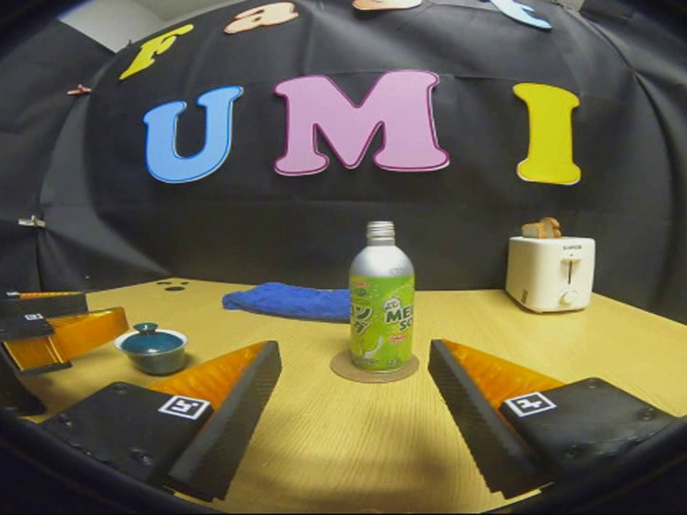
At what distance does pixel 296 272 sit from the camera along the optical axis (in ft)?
2.189

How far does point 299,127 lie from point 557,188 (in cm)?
58.8

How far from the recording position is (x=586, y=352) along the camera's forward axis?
266 millimetres

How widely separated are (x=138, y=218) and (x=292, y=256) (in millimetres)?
477

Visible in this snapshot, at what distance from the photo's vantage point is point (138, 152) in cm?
62.4

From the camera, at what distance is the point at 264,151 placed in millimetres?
592

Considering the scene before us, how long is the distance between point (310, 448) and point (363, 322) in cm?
14.7

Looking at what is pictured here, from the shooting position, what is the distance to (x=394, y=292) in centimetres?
27.1

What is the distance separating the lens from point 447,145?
1.758 feet

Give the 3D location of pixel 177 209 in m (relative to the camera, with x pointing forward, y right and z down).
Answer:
(0.659, -0.423, -0.133)

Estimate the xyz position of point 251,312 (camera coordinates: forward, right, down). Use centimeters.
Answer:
(51.1, -16.7, 11.4)

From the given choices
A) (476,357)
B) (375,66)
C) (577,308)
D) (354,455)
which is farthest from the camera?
(375,66)

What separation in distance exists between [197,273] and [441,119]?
28.48 inches

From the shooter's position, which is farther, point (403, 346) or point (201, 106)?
point (201, 106)

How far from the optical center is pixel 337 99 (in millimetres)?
542

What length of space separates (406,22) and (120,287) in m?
1.100

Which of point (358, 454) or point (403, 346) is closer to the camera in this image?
point (358, 454)

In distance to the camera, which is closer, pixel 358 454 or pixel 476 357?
pixel 476 357

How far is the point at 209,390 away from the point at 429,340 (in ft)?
1.129

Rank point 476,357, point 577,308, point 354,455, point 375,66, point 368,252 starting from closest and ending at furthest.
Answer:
point 476,357 < point 354,455 < point 368,252 < point 577,308 < point 375,66

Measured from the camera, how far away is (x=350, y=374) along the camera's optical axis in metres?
0.294

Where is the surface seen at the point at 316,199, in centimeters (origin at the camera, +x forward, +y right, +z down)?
(61.0, -5.8, -13.7)

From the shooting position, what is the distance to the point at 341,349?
1.186 ft
